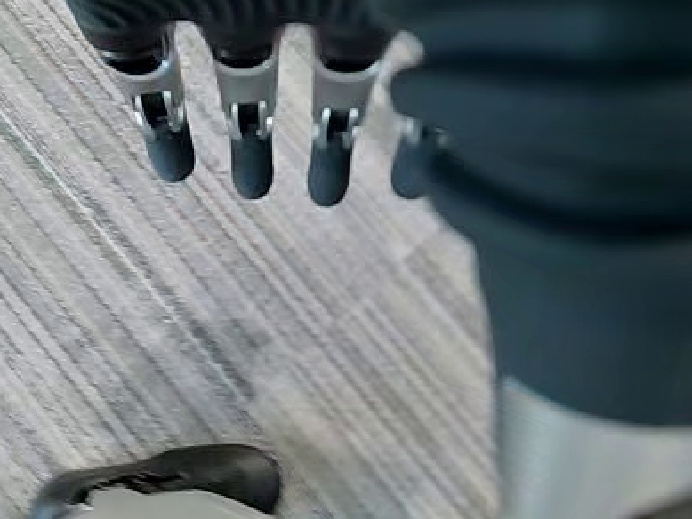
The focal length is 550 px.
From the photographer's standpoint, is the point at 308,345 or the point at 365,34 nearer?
the point at 365,34

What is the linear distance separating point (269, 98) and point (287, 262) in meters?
0.304

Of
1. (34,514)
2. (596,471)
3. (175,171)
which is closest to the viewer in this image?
(596,471)

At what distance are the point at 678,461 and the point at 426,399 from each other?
0.403 m

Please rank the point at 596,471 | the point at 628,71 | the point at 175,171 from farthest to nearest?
the point at 175,171
the point at 596,471
the point at 628,71

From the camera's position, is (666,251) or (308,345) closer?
(666,251)

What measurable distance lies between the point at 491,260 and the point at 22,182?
1.512ft

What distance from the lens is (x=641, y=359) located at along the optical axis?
0.064 metres

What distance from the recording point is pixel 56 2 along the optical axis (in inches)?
18.43

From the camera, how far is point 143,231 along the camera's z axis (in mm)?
447

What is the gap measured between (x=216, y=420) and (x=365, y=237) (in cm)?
19.8

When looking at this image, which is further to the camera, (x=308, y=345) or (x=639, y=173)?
(x=308, y=345)

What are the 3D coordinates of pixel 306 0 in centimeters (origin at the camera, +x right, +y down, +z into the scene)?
(-0.6, -3.7, 8.0)

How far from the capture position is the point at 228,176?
472mm

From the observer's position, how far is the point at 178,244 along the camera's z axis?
1.484ft

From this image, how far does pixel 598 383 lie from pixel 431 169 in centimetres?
3.4

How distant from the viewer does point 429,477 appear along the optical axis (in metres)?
0.458

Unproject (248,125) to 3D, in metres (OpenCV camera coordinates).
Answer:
(-0.032, -0.043, 0.179)

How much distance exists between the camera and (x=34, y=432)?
0.405 meters

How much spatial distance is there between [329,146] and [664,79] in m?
0.129

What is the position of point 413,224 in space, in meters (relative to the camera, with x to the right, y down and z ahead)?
(0.061, -0.031, 0.504)

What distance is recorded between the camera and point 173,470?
39.4 cm

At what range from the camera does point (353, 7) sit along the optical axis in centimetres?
7.8
